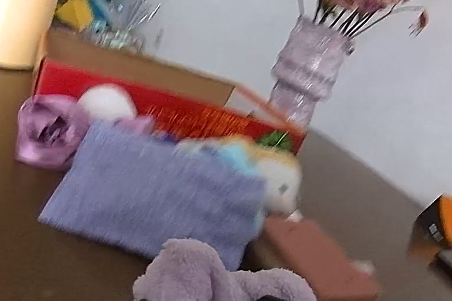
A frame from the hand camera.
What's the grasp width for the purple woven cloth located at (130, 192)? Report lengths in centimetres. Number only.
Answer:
7.9
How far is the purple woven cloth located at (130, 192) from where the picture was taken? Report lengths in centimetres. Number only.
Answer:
28.5
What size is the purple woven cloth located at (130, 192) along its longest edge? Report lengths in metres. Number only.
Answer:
0.138
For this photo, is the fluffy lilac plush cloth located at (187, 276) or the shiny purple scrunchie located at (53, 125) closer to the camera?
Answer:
fluffy lilac plush cloth
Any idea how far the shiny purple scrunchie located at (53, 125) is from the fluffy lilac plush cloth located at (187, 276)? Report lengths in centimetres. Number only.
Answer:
24.9
